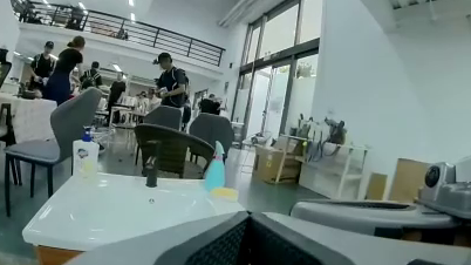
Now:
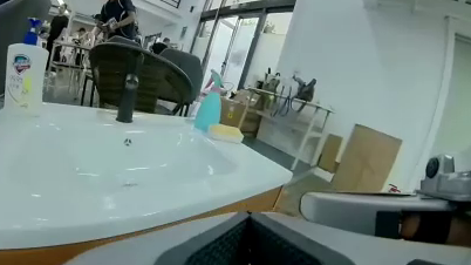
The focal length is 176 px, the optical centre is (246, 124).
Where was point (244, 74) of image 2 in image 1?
[283, 120]
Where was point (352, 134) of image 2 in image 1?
[396, 170]
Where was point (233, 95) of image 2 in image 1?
[274, 142]
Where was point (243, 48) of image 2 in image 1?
[279, 95]
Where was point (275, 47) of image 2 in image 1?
[309, 90]
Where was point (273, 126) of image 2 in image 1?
[314, 170]
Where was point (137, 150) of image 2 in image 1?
[159, 208]
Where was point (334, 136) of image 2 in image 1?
[378, 175]
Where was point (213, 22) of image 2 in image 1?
[251, 75]
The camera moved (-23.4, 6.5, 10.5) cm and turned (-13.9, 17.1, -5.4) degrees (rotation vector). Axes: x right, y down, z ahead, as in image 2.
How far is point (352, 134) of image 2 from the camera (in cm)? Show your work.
Same point in image 1: (396, 170)
Lens distortion: too large to triangulate
Estimated depth: about 208.5 cm
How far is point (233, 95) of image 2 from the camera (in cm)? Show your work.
Same point in image 1: (274, 142)
Lens distortion: small
Corrected for the turn = (274, 142) rotated by (13.9, -17.1, 5.4) degrees = (221, 99)
Shift in x = 221 - 233 = -12 px
Pixels from centre = 221 - 246 = -25 px
Depth = (focal length * move right - pixels from centre * move ahead) / shift = (176 * (-23.4) - (-25) * 10.5) / (-12) = (-4118.4 - (-262.5)) / (-12) = -3855.9 / (-12) = 321.3 cm
